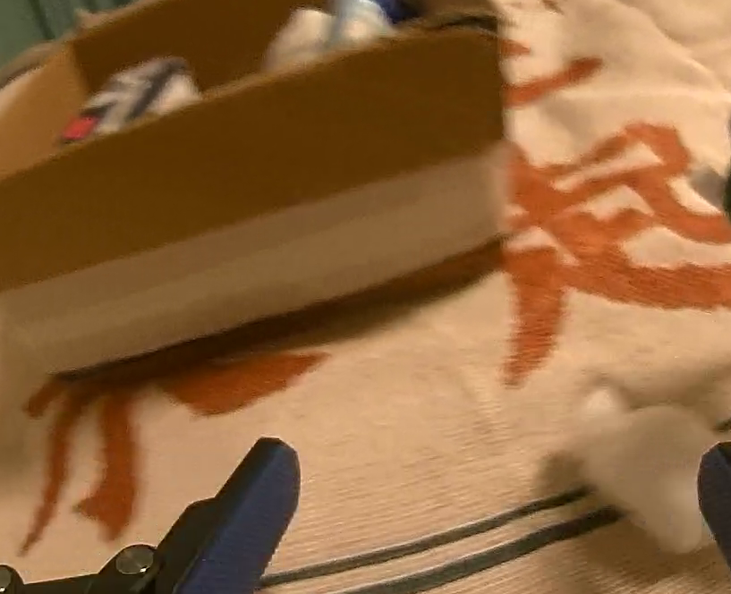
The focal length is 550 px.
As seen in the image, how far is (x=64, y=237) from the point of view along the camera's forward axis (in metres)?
0.16

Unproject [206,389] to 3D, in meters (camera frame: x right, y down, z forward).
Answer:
(-0.060, 0.033, 0.198)

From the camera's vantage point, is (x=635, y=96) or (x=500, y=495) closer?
(x=500, y=495)

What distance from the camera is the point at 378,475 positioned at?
0.17 meters

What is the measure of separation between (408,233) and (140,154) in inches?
3.74

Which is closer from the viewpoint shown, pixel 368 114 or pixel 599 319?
pixel 368 114

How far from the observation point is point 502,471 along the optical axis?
16.3cm

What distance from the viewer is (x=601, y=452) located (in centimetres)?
15.5

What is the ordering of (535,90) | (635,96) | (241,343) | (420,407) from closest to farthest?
(420,407)
(241,343)
(635,96)
(535,90)

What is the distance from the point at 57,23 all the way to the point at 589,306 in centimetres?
230.7

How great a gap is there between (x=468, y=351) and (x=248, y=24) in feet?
0.76

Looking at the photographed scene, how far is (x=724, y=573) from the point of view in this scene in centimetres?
12.5

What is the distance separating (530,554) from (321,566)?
6.1 cm

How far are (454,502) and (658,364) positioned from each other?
0.09 metres

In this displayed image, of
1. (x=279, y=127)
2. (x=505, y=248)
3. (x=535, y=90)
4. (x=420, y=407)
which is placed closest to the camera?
(x=279, y=127)

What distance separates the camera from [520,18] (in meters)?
0.38

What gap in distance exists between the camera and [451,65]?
154 millimetres

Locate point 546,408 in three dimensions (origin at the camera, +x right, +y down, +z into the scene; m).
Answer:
(0.060, 0.038, 0.176)

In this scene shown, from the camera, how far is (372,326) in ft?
0.67

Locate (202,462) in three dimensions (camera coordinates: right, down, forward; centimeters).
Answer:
(-5.8, 5.6, 17.9)

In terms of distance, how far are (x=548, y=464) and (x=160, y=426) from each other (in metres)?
0.14

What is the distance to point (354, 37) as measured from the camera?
22.9 centimetres

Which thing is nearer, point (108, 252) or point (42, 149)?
point (108, 252)
